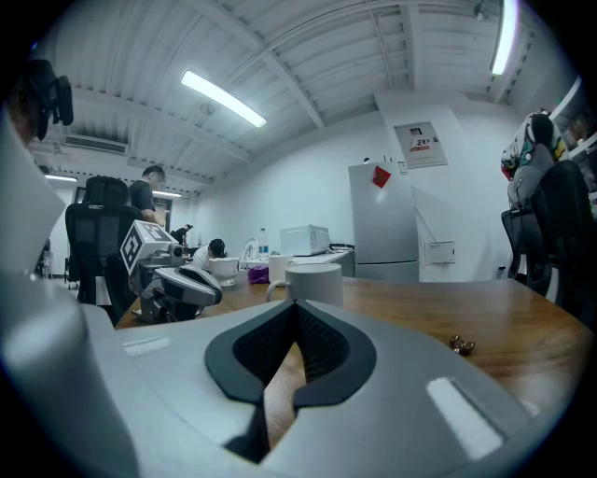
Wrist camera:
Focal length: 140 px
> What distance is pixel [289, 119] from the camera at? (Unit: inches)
76.8 in
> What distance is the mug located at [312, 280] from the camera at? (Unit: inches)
6.3 in
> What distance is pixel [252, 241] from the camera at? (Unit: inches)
95.3 in
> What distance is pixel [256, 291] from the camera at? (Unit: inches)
14.6 in
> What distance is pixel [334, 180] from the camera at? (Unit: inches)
70.0 in
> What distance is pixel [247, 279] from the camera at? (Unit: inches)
20.3 in
